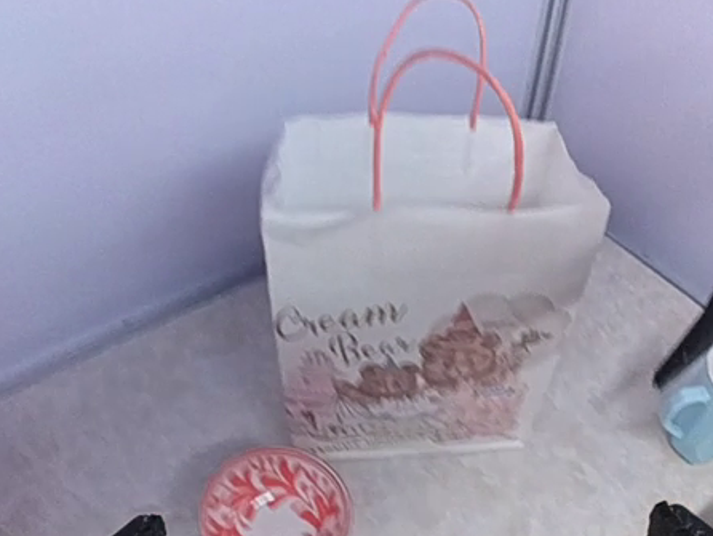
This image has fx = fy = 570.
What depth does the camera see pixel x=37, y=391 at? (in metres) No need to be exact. 0.52m.
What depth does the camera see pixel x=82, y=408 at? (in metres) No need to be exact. 0.51m.
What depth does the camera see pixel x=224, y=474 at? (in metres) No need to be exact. 0.42m.
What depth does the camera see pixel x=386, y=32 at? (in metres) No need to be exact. 0.60m.
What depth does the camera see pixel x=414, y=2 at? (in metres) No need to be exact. 0.56m.
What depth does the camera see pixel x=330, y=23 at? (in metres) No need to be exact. 0.55m.
